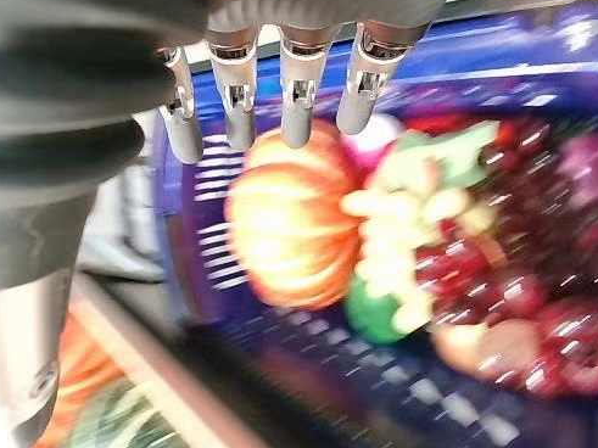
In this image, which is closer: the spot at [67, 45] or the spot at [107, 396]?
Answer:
the spot at [67, 45]
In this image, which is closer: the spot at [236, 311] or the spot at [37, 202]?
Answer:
the spot at [37, 202]
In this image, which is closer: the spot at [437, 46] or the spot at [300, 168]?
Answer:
the spot at [437, 46]
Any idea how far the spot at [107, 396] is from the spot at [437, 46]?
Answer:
0.392 metres
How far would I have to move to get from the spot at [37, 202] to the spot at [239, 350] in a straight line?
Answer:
0.380 metres
